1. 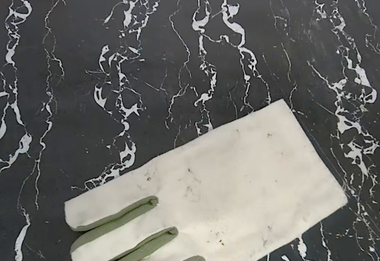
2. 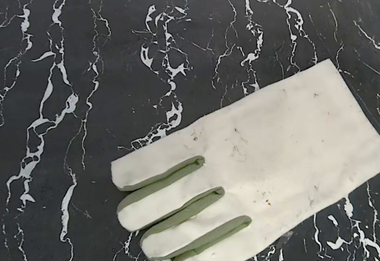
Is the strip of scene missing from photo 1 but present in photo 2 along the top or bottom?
bottom

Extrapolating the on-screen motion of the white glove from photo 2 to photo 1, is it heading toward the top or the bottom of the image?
the bottom

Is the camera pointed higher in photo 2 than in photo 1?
no

